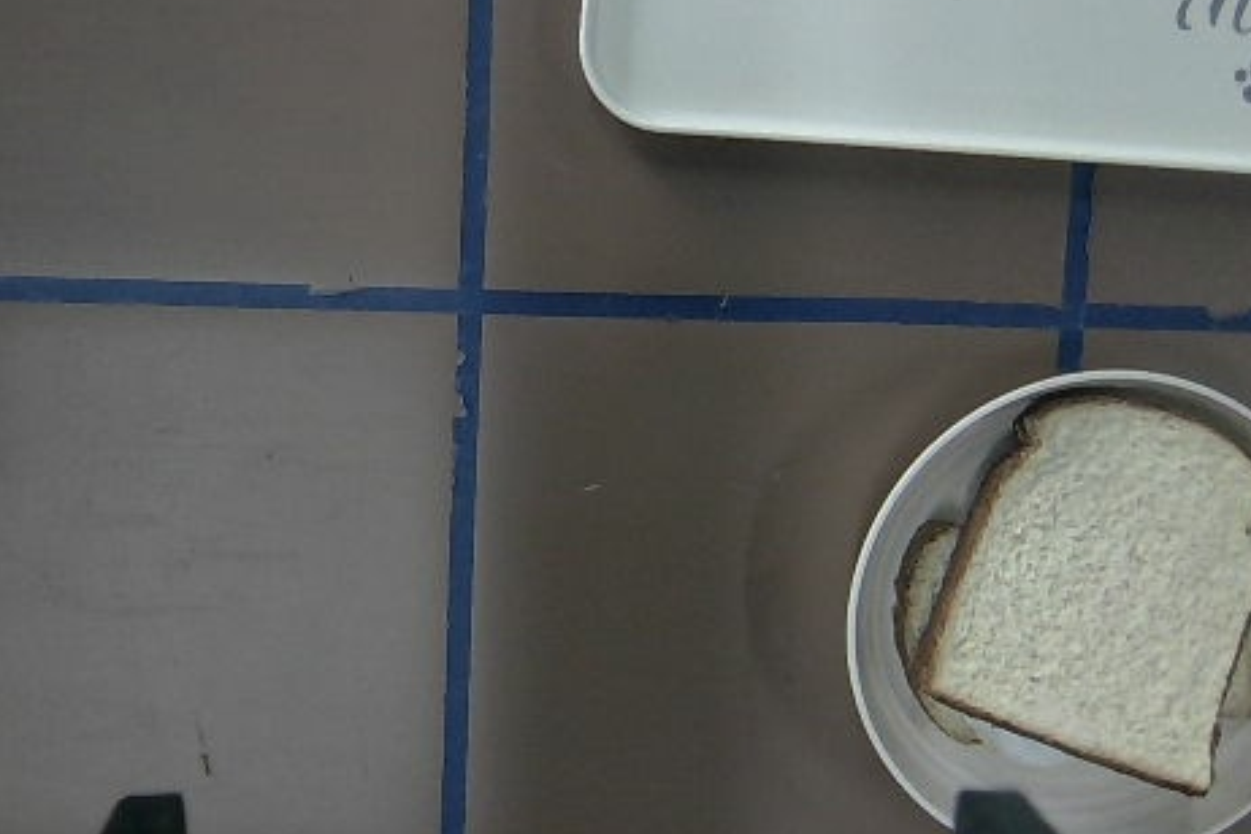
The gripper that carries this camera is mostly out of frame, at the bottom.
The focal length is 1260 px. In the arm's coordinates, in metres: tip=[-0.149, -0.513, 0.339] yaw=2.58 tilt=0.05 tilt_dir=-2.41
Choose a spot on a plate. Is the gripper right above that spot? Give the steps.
Plate: at (1114, 816)
Where the gripper would land: (489, 458)
Error right in the image ≈ 0.251 m
Error up in the image ≈ -0.151 m
Image right, in the arm's axes = (cos(yaw), sin(yaw)) = (cos(2.58), sin(2.58)) = (-0.846, 0.533)
Image up, in the arm's axes = (-sin(yaw), cos(yaw)) = (-0.533, -0.846)
Move = error right × image right + error up × image up = 0.251 × (-0.846, 0.533) + (-0.151) × (-0.533, -0.846) = (-0.132, 0.262) m
New position = tip + move = (-0.149, -0.513) + (-0.132, 0.262) = (-0.281, -0.251) m
Distance to move = √((-0.132)² + 0.262²) = 0.293 m
Lined up (within 0.02 m)? 0.293 ≥ 0.02, so no
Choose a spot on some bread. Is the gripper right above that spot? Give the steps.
Bread: at (1095, 605)
Where the gripper would land: (489, 458)
Error right in the image ≈ 0.226 m
Error up in the image ≈ -0.055 m
Image right, in the arm's axes = (cos(yaw), sin(yaw)) = (cos(2.58), sin(2.58)) = (-0.846, 0.533)
Image up, in the arm's axes = (-sin(yaw), cos(yaw)) = (-0.533, -0.846)
Move = error right × image right + error up × image up = 0.226 × (-0.846, 0.533) + (-0.055) × (-0.533, -0.846) = (-0.162, 0.167) m
New position = tip + move = (-0.149, -0.513) + (-0.162, 0.167) = (-0.311, -0.346) m
Distance to move = √((-0.162)² + 0.167²) = 0.233 m
Lined up (within 0.02 m)? 0.233 ≥ 0.02, so no
